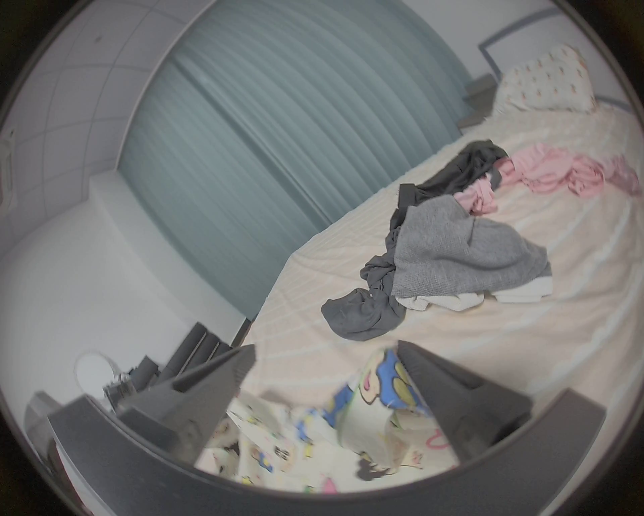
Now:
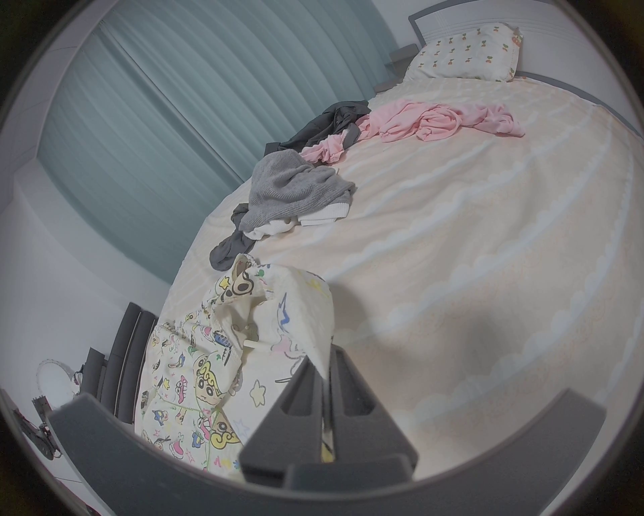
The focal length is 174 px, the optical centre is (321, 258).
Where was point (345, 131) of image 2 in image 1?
[489, 176]
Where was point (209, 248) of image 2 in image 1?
[313, 298]
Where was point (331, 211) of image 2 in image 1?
[538, 286]
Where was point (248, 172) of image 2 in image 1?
[336, 213]
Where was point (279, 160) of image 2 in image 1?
[451, 210]
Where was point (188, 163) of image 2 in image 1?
[275, 199]
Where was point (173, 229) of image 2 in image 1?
[253, 261]
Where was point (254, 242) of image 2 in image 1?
[406, 311]
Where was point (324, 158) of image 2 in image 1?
[476, 207]
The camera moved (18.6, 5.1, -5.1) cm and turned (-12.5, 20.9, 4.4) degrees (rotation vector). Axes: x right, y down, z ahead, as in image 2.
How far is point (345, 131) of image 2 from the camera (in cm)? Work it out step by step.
In image 1: (489, 176)
Lens distortion: too large to triangulate
Depth ≈ 38.6 cm
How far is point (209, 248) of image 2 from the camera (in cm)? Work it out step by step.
In image 1: (313, 298)
Lens distortion: too large to triangulate
Depth ≈ 56.2 cm
